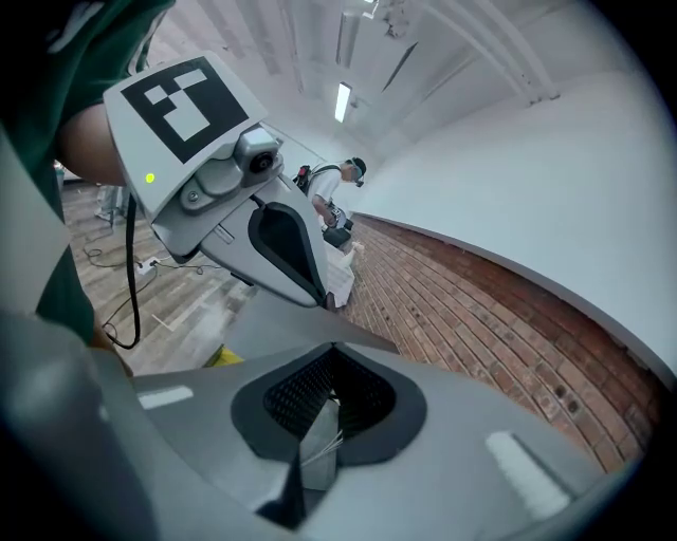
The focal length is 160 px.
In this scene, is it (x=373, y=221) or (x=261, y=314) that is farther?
(x=373, y=221)

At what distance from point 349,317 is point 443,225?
3.726 feet

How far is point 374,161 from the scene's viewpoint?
3.754 meters

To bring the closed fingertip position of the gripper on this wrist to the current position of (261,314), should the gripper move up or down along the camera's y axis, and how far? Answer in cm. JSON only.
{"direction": "down", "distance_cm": 10.7}

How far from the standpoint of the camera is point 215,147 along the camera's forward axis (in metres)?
0.061

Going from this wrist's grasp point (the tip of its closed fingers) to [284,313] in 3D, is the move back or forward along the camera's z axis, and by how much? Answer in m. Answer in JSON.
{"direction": "forward", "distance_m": 0.451}

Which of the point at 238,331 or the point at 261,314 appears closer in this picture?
the point at 238,331

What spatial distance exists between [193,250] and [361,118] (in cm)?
400.4

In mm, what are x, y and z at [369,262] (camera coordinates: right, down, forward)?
(352, -35, 1827)

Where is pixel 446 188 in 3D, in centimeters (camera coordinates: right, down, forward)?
(82.6, -59.2, 102.5)

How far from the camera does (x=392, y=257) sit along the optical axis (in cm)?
147.2

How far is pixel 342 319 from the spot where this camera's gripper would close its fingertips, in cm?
70.7

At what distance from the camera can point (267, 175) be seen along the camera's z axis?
4.08 inches

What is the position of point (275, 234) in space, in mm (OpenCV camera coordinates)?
(-63, -31, 150)

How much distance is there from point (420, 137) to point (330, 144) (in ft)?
7.363

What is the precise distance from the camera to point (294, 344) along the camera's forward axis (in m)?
0.464

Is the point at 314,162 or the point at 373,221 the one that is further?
the point at 314,162

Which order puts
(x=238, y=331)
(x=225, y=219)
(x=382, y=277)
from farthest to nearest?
(x=382, y=277)
(x=238, y=331)
(x=225, y=219)

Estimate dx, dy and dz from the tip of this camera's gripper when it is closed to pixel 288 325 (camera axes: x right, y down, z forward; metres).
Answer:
(-0.168, 0.155, 0.410)

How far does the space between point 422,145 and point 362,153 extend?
2.090m

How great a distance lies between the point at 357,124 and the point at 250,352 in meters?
4.264

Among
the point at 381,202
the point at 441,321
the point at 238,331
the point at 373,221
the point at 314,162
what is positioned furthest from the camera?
the point at 314,162

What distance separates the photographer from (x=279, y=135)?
3169 mm

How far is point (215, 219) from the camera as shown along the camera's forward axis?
8.4cm

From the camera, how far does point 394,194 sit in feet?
6.312

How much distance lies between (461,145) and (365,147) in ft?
10.583

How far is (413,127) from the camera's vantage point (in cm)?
204.1
